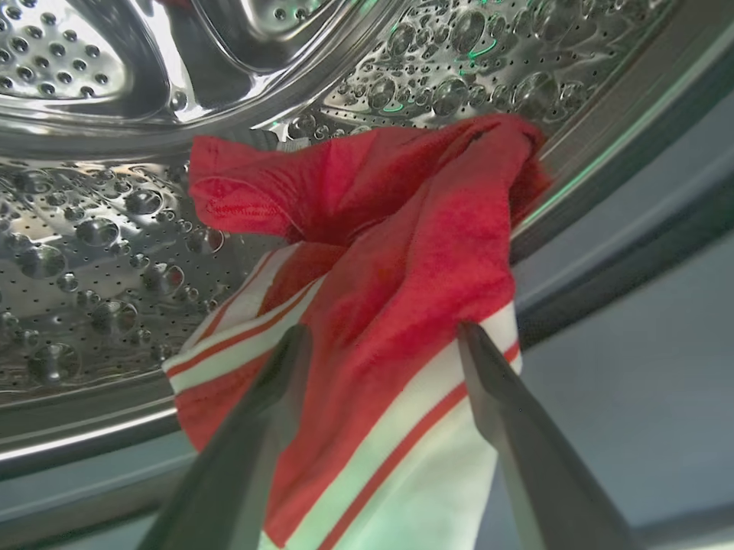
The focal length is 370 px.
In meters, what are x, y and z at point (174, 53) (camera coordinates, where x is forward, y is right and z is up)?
(0.271, -0.136, 0.158)

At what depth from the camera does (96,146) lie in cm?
27.8

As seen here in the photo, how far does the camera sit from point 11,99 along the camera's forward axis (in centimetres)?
25.1

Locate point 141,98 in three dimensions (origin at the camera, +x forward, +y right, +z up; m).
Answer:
(0.281, -0.166, 0.130)

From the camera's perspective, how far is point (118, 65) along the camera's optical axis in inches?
10.39

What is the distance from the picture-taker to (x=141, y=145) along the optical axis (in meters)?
0.290

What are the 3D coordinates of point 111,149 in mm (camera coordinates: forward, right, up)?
(283, -190, 94)

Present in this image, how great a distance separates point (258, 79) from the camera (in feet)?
0.984

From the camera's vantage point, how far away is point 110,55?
257 millimetres

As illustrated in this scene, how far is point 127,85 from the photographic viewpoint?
27.3cm

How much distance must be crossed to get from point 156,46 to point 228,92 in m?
0.055

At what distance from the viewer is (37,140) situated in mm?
264

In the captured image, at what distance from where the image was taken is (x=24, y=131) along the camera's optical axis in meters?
0.260
